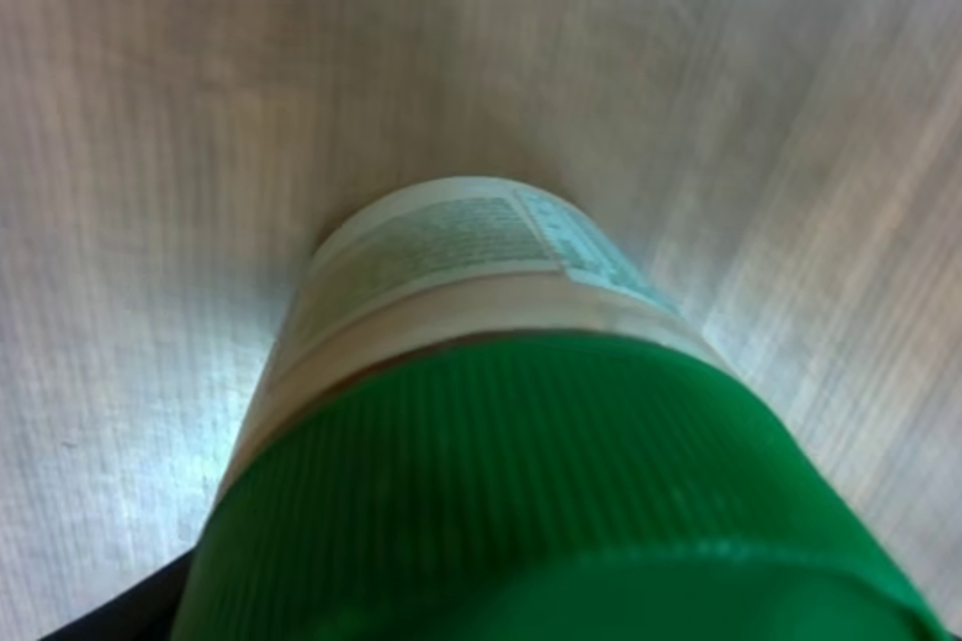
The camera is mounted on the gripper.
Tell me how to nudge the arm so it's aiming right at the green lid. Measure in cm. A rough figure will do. right: 0 centimeters, up: 4 centimeters
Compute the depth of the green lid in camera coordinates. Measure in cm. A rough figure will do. 5 centimeters
